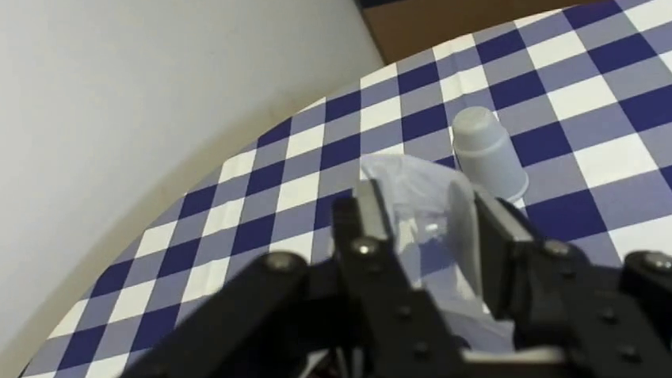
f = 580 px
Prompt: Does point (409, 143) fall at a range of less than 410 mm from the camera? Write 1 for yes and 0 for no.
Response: 0

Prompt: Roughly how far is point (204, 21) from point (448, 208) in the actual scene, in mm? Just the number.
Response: 781

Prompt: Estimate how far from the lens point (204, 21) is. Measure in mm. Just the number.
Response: 867

